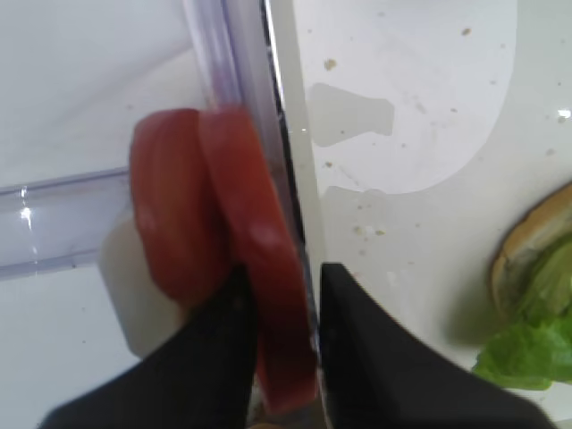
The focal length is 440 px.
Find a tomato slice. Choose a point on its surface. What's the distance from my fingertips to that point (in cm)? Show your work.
Where the fingertips would meet: pixel (290, 294), depth ≈ 12.1 cm
Tomato slice: pixel (181, 223), depth ≈ 9.5 cm
Forward = object depth - fingertip depth = 9.5 - 12.1 = -2.6 cm
Right of the fingertips ≈ -2.4 cm
Down from the fingertips ≈ -2.1 cm
Straight-line distance = sqrt(forward^2 + right^2 + down^2) = sqrt((-2.6)^2 + (-2.4)^2 + (-2.1)^2) = 4.1 cm
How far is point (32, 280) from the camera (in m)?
0.17
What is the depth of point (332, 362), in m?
0.10
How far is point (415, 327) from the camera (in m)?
0.19
